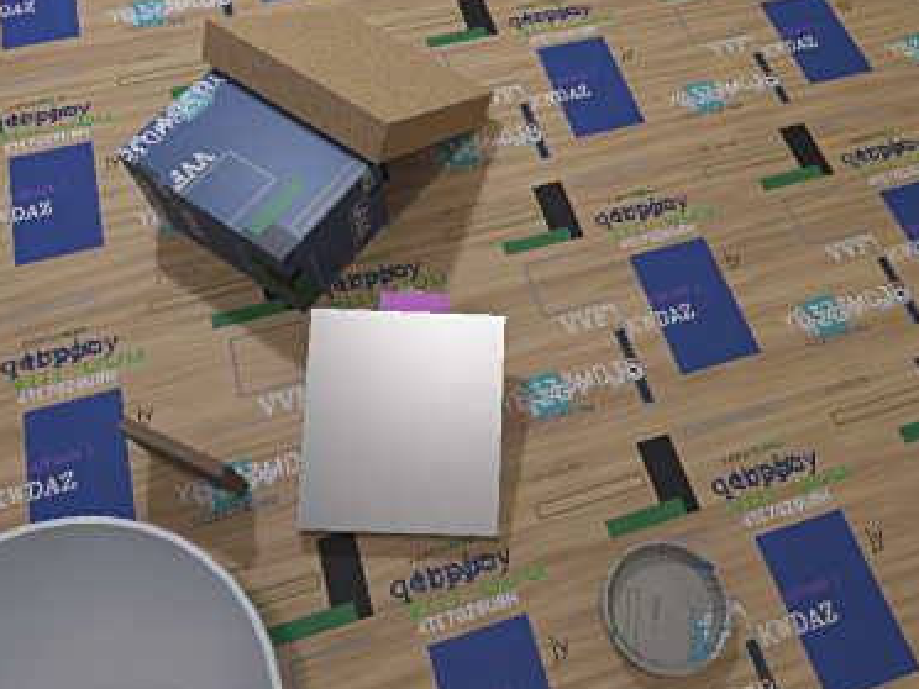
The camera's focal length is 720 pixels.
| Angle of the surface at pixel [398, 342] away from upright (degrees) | 75 |
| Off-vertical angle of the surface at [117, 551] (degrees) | 23 |
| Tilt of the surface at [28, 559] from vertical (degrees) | 17 |
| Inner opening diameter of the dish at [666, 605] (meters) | 0.060 |
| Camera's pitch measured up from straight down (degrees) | 24 |
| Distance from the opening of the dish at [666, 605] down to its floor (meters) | 0.010 |
